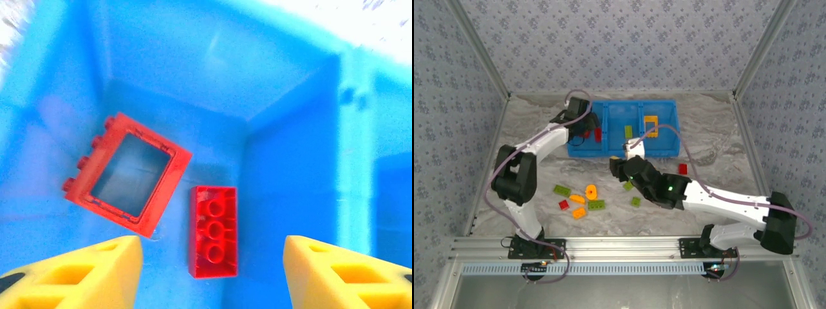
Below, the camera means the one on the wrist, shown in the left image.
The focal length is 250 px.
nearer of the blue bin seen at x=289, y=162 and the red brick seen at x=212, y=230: The blue bin.
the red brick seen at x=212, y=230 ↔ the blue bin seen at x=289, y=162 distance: 7.7 cm.
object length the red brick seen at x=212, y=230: 6.3 cm.
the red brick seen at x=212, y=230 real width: 3.4 cm.
